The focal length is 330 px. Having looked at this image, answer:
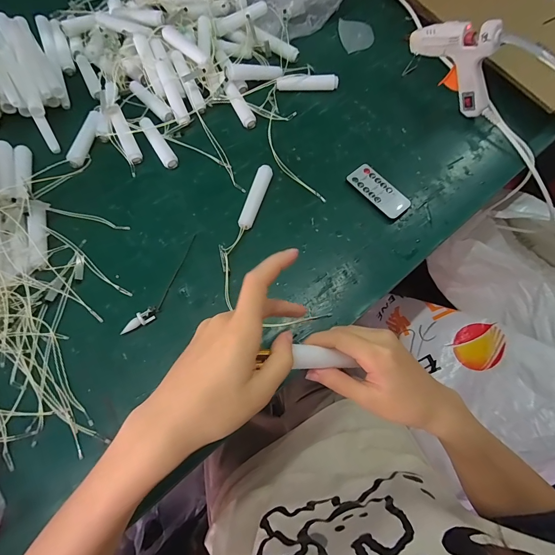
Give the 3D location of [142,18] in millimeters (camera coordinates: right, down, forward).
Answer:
(-200, -384, 487)

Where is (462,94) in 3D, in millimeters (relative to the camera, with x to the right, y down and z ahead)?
(262, -258, 464)

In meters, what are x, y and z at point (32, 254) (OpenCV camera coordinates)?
(-0.287, -0.027, 0.384)

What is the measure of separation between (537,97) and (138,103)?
22.31 inches

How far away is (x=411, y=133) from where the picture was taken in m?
0.48

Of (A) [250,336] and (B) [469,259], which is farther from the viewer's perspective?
(B) [469,259]

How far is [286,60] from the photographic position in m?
0.51

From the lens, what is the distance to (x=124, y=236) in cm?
40.9

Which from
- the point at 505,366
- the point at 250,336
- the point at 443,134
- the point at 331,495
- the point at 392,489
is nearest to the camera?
the point at 250,336

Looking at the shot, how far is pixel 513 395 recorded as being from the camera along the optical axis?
19.91 inches

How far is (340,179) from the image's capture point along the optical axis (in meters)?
0.44

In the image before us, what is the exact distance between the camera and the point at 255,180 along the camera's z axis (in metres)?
0.42

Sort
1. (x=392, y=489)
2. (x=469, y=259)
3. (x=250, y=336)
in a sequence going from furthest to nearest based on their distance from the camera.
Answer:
1. (x=469, y=259)
2. (x=392, y=489)
3. (x=250, y=336)

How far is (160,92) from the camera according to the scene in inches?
18.40

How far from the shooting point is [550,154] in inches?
49.82

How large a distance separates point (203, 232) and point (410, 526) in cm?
36.0

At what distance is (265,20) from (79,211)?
0.42 meters

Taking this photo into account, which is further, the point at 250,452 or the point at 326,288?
the point at 250,452

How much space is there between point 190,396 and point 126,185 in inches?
13.32

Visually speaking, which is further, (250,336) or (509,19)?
(509,19)

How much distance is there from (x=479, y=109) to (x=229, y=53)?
0.38 meters

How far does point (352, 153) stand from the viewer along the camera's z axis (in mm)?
455

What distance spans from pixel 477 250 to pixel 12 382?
68.8 centimetres
